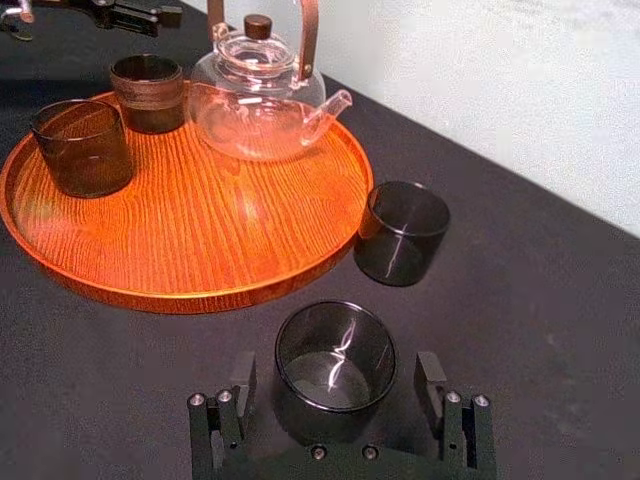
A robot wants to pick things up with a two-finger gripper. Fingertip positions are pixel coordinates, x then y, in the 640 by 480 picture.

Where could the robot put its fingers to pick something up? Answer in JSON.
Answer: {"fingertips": [[28, 160], [139, 140]]}

